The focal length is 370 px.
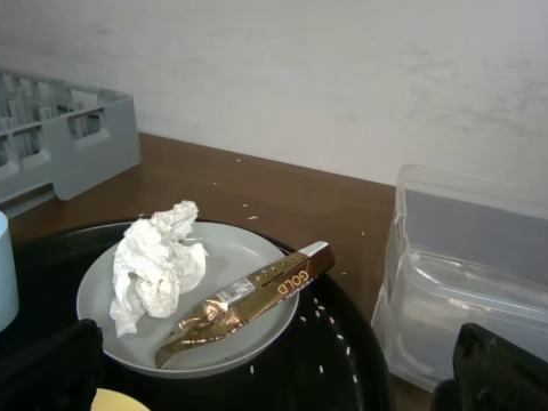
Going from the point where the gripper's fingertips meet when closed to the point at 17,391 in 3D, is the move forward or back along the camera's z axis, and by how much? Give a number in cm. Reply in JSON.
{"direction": "back", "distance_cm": 2.9}

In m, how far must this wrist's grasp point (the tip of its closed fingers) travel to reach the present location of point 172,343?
0.208

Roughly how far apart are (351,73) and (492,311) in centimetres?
41.2

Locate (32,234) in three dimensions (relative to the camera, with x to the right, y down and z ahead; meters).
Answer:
(-0.264, 0.032, 0.404)

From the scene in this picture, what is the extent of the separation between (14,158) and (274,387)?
14.31 inches

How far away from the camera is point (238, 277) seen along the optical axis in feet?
1.206

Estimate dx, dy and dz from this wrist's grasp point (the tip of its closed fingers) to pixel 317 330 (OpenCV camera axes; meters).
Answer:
(0.038, 0.073, 0.225)

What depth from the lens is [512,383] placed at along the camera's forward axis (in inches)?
2.83

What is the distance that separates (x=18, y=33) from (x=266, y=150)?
0.524 metres

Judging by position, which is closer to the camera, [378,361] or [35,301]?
[378,361]

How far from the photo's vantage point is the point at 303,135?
62.3cm

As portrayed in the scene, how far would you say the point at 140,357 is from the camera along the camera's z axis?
278mm

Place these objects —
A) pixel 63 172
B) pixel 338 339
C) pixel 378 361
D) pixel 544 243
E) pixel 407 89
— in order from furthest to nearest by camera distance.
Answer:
pixel 407 89 → pixel 63 172 → pixel 544 243 → pixel 338 339 → pixel 378 361

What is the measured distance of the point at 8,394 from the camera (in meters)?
0.064

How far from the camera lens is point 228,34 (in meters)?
0.587

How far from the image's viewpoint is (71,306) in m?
0.318

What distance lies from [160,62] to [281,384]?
565mm

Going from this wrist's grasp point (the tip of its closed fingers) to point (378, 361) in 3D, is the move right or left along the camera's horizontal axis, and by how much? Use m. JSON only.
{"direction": "right", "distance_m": 0.079}

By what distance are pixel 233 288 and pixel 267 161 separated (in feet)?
1.204

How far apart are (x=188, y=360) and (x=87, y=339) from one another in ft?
0.695

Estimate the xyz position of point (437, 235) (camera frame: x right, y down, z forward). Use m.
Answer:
(0.182, 0.034, 0.409)

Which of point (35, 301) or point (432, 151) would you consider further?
point (432, 151)

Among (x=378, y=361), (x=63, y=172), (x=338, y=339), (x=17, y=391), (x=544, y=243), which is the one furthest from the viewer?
(x=63, y=172)

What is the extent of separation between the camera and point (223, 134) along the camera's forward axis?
665 mm

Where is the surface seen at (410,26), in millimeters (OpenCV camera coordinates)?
(190, -249, 511)

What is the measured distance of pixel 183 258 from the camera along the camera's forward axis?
34.3 centimetres

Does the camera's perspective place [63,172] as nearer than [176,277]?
No
